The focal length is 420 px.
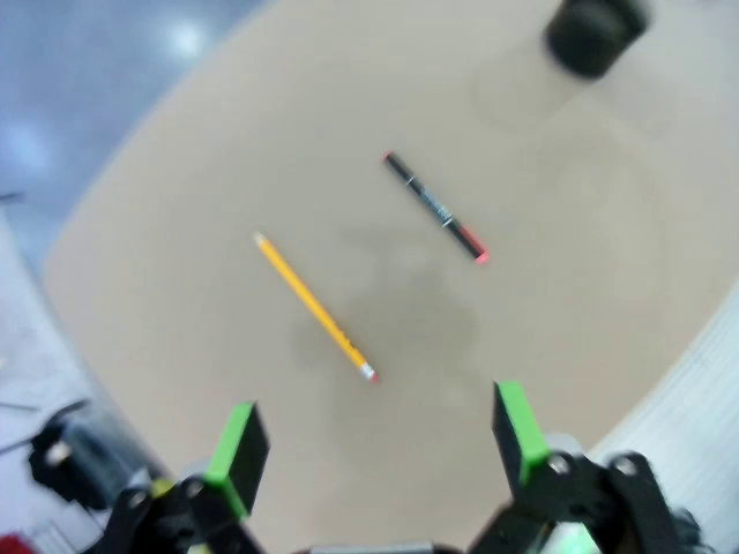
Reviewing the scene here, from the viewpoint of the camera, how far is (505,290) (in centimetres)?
38.1

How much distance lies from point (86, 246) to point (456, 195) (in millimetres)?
429

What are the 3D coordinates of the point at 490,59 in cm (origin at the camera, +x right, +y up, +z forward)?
(12.3, 23.2, 37.3)

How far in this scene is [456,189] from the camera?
0.382 meters

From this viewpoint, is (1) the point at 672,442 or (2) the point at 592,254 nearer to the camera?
(2) the point at 592,254

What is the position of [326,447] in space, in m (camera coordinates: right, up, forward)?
(-0.045, -0.164, 0.404)

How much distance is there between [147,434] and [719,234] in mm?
703

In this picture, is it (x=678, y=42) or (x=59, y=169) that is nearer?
(x=678, y=42)

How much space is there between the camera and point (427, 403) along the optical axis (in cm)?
39.2

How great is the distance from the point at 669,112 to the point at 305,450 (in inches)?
21.39

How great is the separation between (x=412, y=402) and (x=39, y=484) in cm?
188.5

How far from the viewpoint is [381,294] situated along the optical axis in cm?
39.2

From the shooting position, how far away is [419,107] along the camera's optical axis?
382mm

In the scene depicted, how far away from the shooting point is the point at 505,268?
0.380m

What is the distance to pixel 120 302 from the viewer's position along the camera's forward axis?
0.422 metres

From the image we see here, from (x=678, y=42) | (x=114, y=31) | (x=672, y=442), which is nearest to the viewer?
(x=678, y=42)

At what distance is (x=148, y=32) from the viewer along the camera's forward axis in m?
1.391

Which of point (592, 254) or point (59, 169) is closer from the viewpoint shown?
point (592, 254)

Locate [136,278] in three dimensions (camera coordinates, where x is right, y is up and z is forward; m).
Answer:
(-0.260, 0.008, 0.418)

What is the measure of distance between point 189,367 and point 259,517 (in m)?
0.189

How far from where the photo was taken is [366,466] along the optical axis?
40.1 cm

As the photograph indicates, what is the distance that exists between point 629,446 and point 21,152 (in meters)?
2.491

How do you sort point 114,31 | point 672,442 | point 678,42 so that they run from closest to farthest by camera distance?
point 678,42 → point 672,442 → point 114,31
